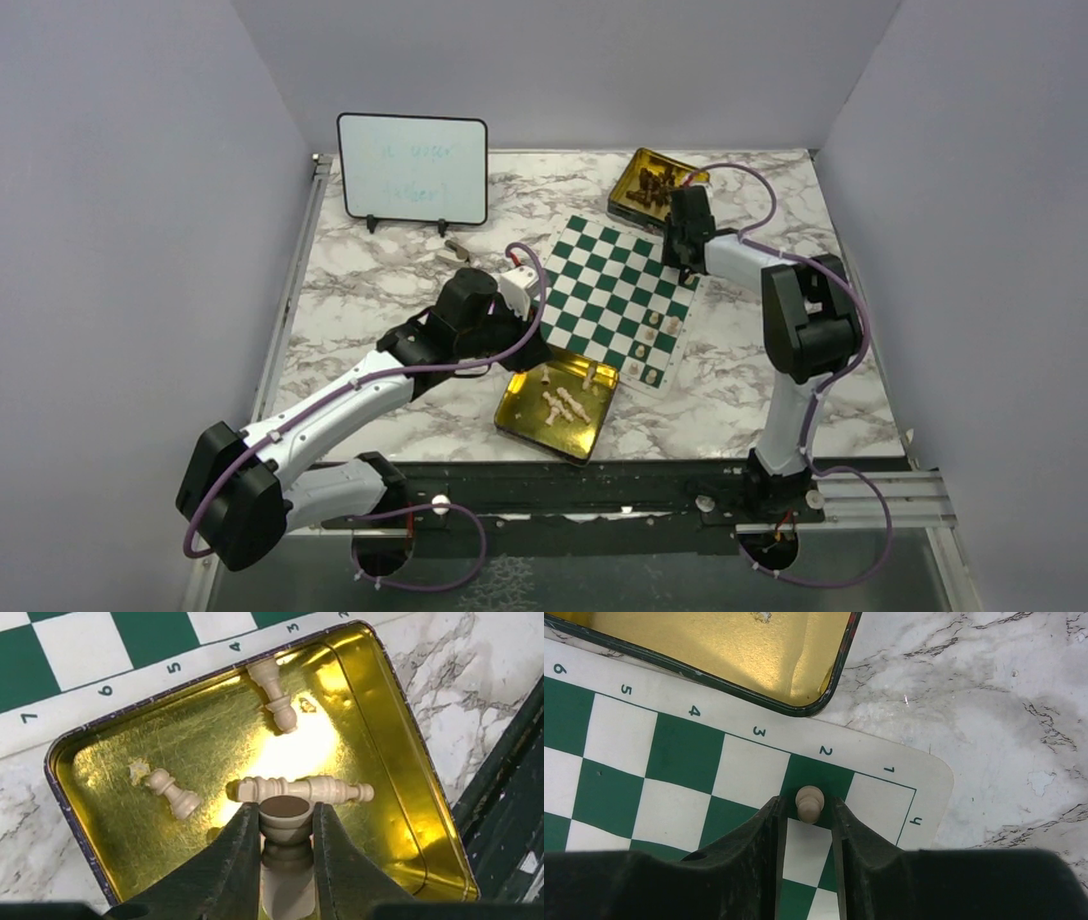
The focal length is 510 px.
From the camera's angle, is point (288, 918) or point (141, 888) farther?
point (141, 888)

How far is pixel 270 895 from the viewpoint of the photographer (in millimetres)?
145

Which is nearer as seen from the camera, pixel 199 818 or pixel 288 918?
pixel 288 918

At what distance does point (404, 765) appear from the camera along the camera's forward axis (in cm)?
29.2

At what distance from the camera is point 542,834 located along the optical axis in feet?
1.19

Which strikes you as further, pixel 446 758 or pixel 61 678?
pixel 446 758

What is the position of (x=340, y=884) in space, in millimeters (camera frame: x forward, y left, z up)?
(86, -12, -20)

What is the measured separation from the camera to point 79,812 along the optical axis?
0.26 metres

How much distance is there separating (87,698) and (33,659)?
0.03 meters

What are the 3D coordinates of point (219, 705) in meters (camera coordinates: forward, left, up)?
(0.283, 0.029, 0.034)

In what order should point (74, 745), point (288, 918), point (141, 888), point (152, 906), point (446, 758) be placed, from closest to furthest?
point (152, 906)
point (288, 918)
point (74, 745)
point (141, 888)
point (446, 758)

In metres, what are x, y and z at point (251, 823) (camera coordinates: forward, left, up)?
(0.124, 0.005, -0.014)

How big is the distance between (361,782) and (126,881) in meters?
0.14

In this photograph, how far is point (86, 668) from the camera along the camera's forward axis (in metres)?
0.26

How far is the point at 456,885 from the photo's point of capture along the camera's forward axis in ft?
0.95

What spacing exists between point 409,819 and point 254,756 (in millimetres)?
105

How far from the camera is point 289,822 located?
135 mm

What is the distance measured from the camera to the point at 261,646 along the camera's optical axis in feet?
0.96

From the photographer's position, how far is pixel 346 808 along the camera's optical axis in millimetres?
302

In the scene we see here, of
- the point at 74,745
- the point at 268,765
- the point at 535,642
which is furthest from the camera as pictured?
the point at 535,642

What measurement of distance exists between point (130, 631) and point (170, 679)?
1.24 inches

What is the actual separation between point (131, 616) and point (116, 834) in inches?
4.48

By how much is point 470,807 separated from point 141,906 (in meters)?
0.31
